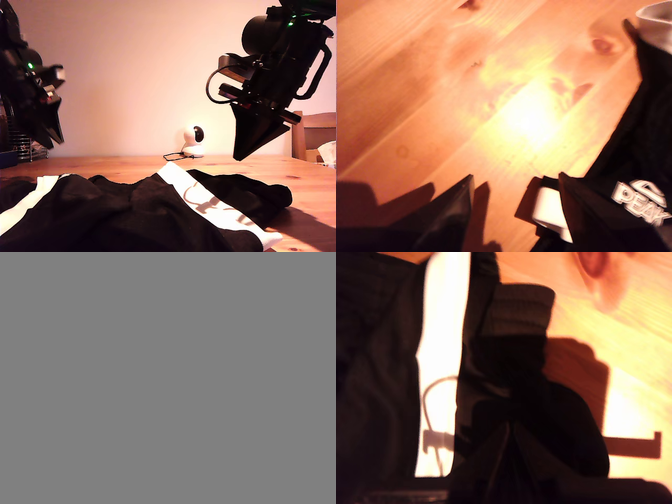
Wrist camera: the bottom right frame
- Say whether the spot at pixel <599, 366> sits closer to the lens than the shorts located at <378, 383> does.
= yes
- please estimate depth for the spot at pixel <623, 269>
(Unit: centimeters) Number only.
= 19.3
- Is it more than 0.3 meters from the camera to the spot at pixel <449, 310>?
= no
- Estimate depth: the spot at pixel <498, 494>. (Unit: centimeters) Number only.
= 9.4
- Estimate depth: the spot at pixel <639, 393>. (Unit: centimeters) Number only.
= 18.4
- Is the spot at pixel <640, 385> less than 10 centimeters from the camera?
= no
